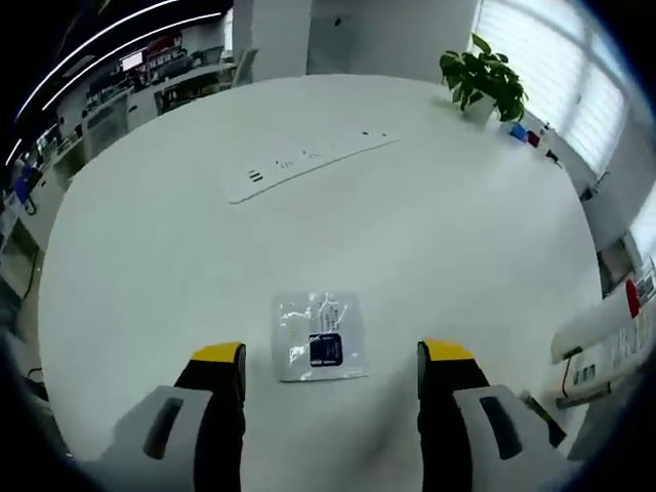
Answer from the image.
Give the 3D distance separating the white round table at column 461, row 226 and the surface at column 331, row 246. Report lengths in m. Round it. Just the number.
0.15

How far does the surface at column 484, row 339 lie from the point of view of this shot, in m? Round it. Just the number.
0.14

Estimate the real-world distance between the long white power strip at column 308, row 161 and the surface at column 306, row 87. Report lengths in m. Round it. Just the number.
0.45

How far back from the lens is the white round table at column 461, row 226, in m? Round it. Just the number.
0.22

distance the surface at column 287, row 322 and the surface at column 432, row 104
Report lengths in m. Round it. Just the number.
0.79

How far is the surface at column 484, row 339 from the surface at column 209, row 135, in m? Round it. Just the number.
0.48

